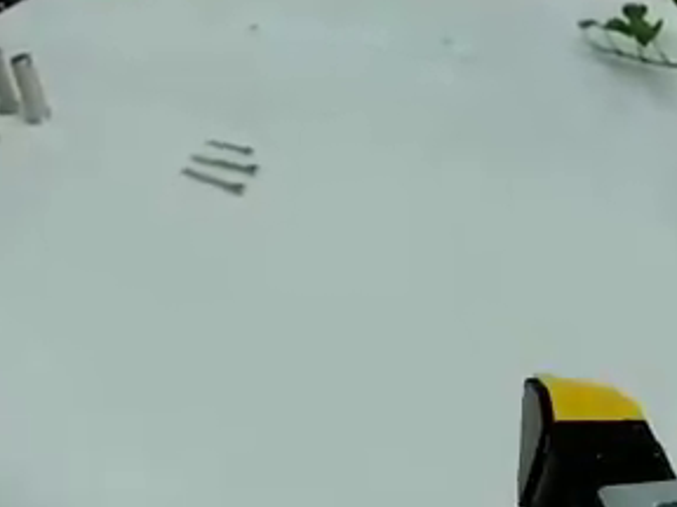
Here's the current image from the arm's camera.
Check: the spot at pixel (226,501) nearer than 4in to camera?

Nope

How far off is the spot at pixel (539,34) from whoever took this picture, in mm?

Approximately 550mm.

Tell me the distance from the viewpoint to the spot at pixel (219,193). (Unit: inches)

Somewhere near 12.7in.

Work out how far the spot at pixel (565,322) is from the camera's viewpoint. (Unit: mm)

Close to 261mm.

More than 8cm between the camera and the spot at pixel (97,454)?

Yep

